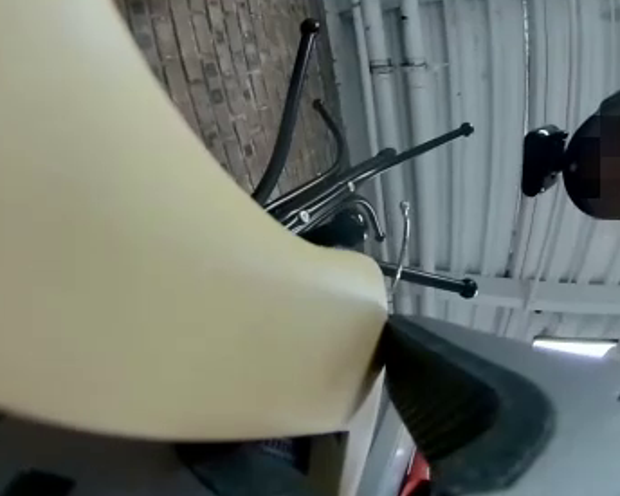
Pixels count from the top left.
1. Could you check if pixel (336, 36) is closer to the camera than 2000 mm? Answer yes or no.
Yes.
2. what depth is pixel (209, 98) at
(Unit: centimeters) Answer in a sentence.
From where the picture was taken, pixel (209, 98) is about 67.0 cm away.
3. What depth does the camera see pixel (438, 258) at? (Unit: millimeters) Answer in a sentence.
From the lens, pixel (438, 258) is about 1887 mm away.
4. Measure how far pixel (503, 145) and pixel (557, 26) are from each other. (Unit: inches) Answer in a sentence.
A straight line from pixel (503, 145) to pixel (557, 26) would be 27.8 in long.
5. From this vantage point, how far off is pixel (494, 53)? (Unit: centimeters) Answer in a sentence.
Pixel (494, 53) lies at roughly 94.0 cm from the camera.
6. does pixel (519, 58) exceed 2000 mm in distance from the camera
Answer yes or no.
No.
